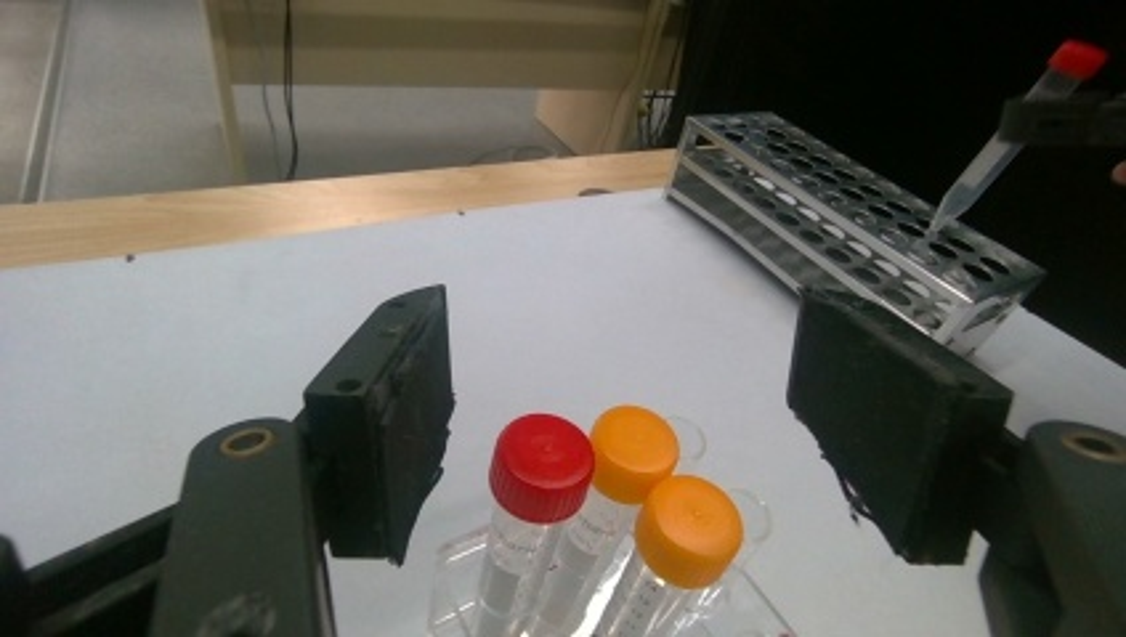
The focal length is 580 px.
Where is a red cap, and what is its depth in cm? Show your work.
Location: (540, 471)
Endpoints: (528, 521), (554, 418)
Apparent size = sqrt((554 - 528)**2 + (521 - 418)**2) = 106 px
True size ~ 2.1 cm
Distance from the camera = focal length * true size / apparent size = 580 * 2.1 / 106 = 11.5 cm
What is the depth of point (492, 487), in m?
0.118
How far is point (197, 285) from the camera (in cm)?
31.2
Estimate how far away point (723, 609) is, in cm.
15.9
